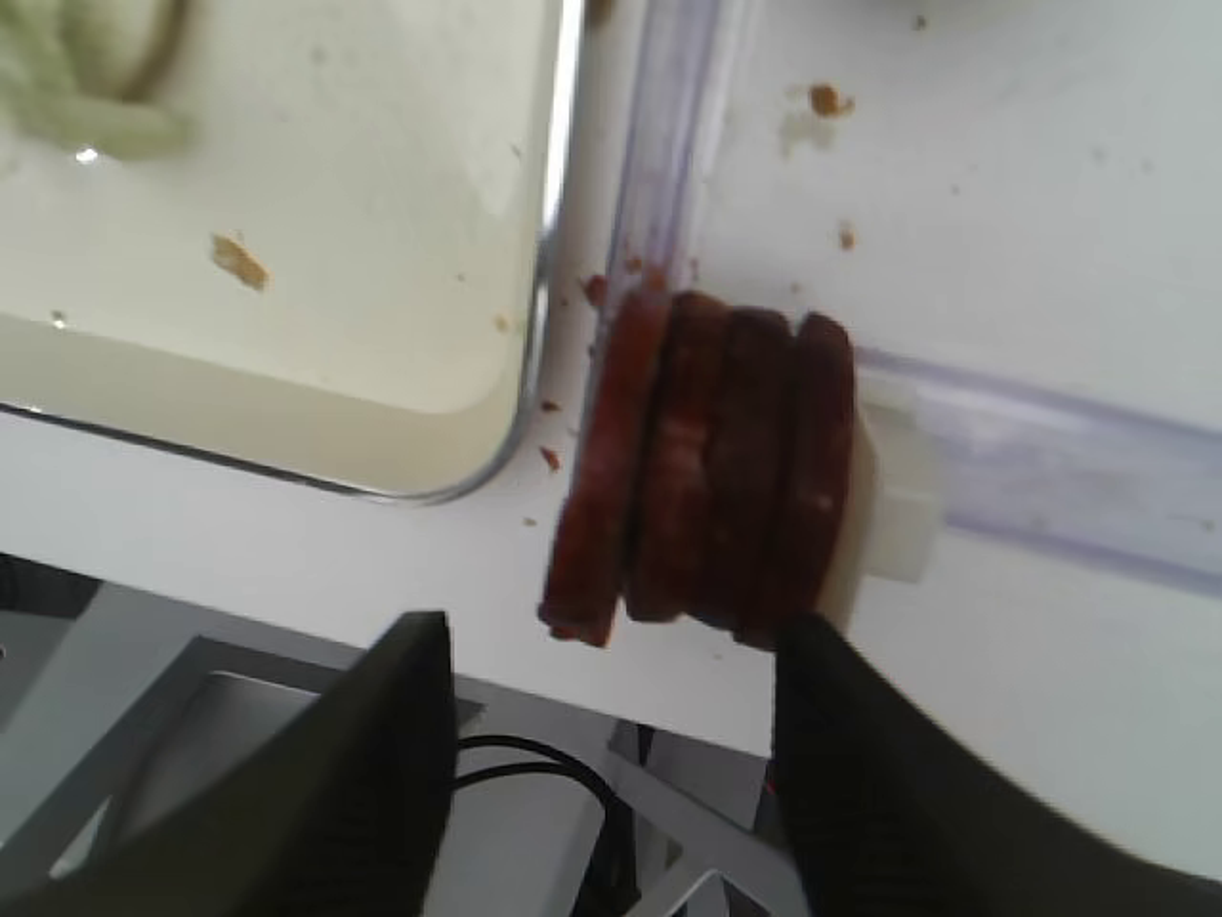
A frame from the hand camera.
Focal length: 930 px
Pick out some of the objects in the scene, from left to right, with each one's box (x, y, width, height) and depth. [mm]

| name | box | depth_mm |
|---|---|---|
| white tray | [0, 0, 582, 497] | 201 |
| brown crumb | [212, 233, 57, 59] | 202 |
| brown sausage | [538, 285, 132, 361] | 144 |
| brown crumb | [580, 275, 27, 34] | 195 |
| brown sausage | [626, 292, 103, 331] | 146 |
| brown sausage | [691, 308, 101, 322] | 145 |
| brown sausage | [735, 315, 120, 333] | 146 |
| brown crumb | [810, 84, 45, 34] | 173 |

